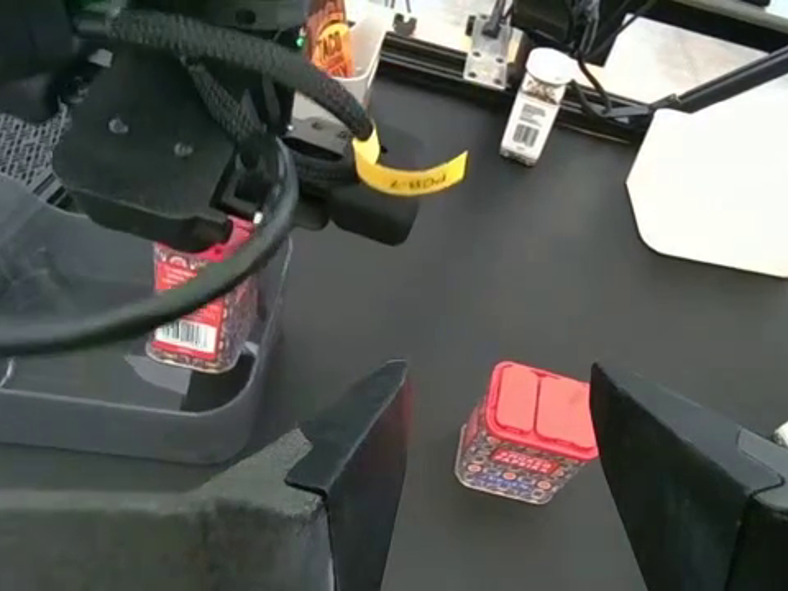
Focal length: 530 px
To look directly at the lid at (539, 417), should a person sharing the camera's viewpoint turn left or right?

Right

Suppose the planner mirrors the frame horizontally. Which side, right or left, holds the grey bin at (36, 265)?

Right

